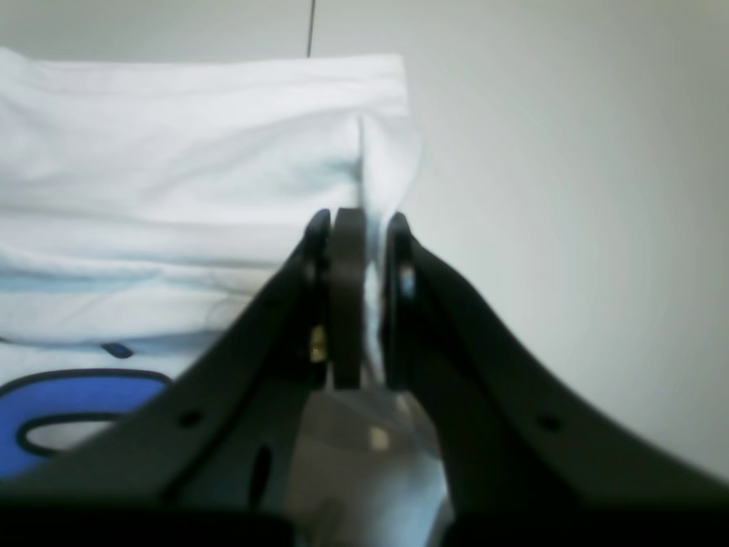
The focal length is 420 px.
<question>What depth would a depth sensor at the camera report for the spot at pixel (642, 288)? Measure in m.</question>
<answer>Around 0.200 m</answer>
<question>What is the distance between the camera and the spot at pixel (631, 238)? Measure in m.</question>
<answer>Around 0.204 m</answer>
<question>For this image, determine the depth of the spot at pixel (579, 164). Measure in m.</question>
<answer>Around 0.209 m</answer>
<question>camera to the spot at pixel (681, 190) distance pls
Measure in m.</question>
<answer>Around 0.212 m</answer>
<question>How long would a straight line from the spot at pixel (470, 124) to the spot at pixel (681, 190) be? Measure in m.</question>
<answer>Around 0.115 m</answer>
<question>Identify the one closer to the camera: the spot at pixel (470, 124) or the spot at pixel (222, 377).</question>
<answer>The spot at pixel (222, 377)</answer>
